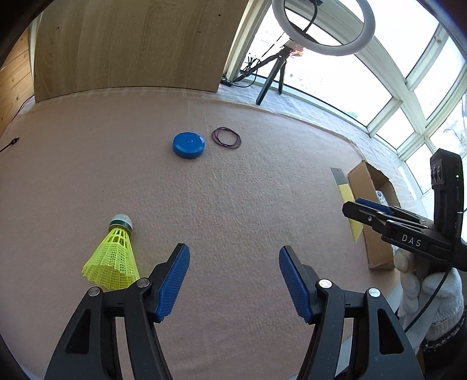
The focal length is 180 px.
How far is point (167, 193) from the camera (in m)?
0.220
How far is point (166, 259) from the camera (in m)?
0.180
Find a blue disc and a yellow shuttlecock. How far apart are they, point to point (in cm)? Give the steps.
Blue disc: pixel (188, 144), depth ≈ 25.6 cm
Yellow shuttlecock: pixel (114, 253), depth ≈ 12.1 cm
Gap across the image ≈ 13.2 cm
Depth gap = 25.6 - 12.1 = 13.5 cm
Distance = sqrt(gap across the image^2 + depth gap^2) = sqrt(13.2^2 + 13.5^2) = 18.9 cm
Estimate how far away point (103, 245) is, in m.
0.127
